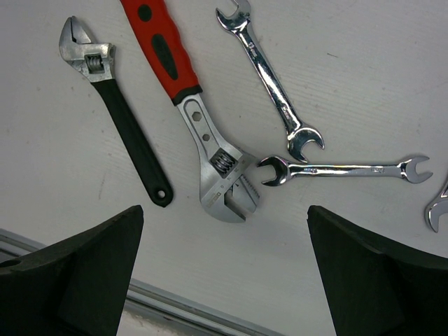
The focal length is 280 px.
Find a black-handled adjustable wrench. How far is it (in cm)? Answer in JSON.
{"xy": [92, 59], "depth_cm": 24.6}
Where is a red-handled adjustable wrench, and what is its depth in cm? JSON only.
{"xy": [227, 194], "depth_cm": 25.6}
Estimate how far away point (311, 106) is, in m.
0.239
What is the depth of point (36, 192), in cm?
28.8
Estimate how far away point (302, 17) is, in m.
0.228
